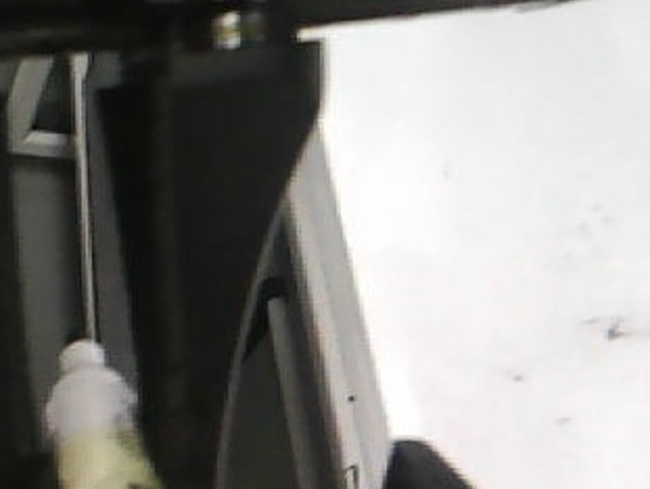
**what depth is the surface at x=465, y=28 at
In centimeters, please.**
about 42.4 cm

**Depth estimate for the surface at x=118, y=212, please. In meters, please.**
about 0.123 m

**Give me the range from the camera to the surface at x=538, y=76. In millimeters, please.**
about 404 mm

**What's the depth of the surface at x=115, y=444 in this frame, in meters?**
about 0.128 m

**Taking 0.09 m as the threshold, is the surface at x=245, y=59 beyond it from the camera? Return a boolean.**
true

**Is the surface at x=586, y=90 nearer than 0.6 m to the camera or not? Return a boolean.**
true

